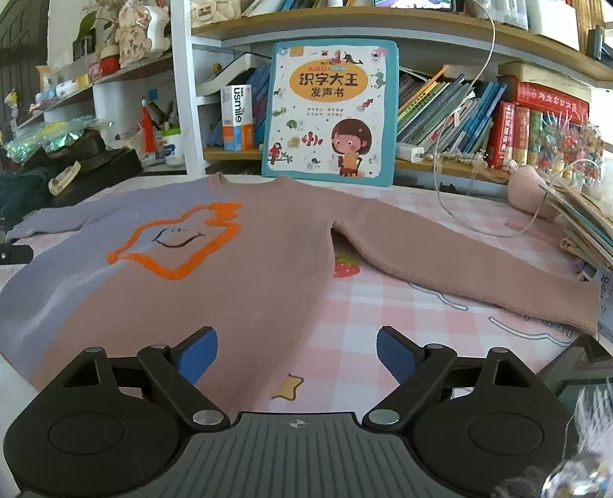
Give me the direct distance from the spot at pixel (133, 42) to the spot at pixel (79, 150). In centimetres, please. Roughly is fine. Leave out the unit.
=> 29
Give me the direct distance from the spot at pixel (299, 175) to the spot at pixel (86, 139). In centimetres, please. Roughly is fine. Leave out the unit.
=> 52
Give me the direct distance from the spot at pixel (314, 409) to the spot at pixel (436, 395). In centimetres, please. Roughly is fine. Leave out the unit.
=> 11
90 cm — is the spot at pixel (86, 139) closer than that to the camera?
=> yes
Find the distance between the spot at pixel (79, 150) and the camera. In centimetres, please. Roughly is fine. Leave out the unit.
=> 54
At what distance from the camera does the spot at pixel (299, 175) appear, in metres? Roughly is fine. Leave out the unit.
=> 0.53
